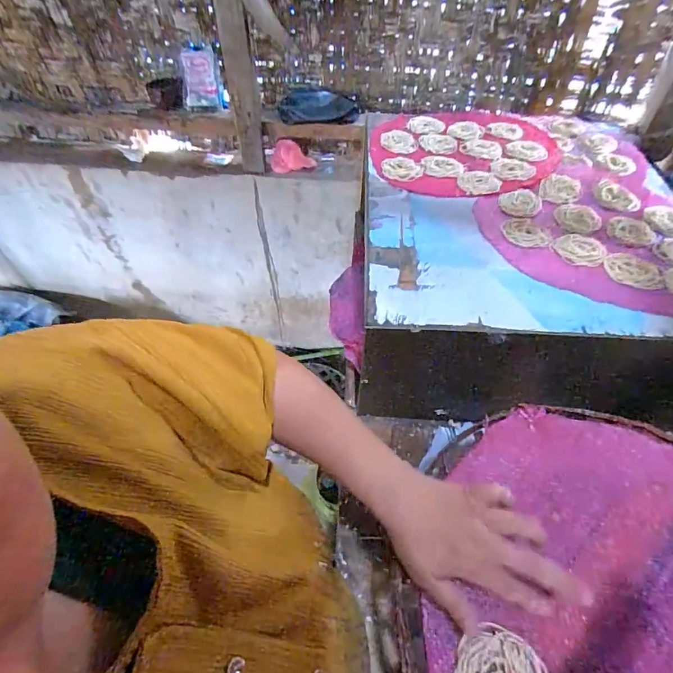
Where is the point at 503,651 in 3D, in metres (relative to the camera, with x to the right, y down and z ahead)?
(0.135, 0.254, 0.335)

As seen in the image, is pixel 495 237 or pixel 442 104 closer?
pixel 495 237

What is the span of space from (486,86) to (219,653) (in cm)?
123.8

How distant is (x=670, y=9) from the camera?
34.93 inches

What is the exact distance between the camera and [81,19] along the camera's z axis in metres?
0.99

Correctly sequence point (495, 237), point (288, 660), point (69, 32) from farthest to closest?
point (69, 32) > point (495, 237) > point (288, 660)

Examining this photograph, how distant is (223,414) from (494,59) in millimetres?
1141

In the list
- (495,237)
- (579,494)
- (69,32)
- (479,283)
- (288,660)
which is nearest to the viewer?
(288,660)

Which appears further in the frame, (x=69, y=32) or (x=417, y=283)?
(x=69, y=32)

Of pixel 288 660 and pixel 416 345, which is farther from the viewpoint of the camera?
pixel 416 345

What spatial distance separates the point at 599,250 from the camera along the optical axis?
0.61 m

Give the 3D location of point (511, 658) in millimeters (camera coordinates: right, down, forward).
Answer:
(140, 257, 332)

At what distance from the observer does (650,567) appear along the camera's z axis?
0.38 m

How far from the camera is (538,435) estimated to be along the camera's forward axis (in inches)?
18.05

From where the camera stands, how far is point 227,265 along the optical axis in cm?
139.1

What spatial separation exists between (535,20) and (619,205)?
1.928ft

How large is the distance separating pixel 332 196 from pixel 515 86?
0.53 meters

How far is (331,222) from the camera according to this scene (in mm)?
1220

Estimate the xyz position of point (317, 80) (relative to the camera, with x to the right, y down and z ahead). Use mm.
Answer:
(-51, -668, 1085)

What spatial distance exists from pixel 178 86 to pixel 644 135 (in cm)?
119.5

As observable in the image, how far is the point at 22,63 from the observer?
105.5cm

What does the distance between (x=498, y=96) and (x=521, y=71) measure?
69 millimetres

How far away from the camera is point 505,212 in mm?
676
